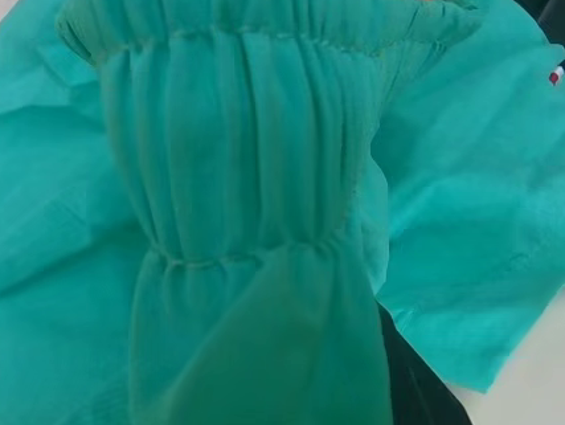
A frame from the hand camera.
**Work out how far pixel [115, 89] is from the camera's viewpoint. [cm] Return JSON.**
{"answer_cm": 6.4}

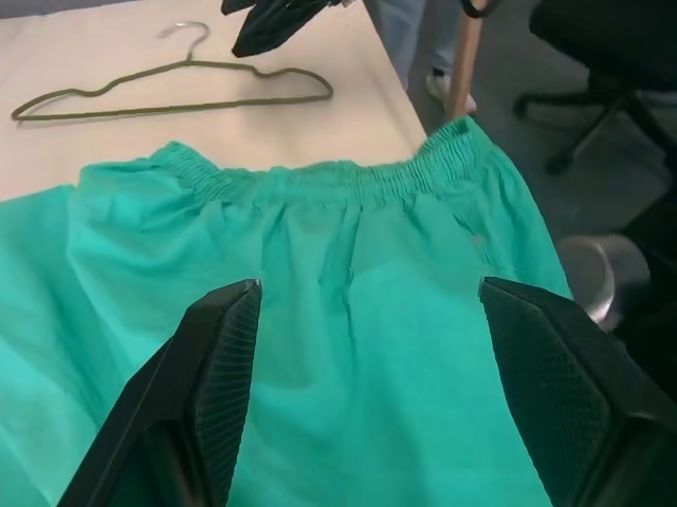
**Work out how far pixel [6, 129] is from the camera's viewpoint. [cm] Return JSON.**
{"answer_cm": 36.3}

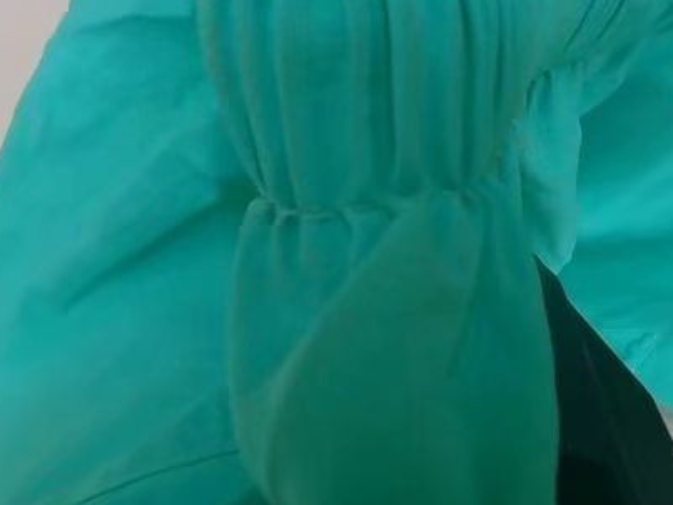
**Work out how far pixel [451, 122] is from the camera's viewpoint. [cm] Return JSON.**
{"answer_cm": 6.4}

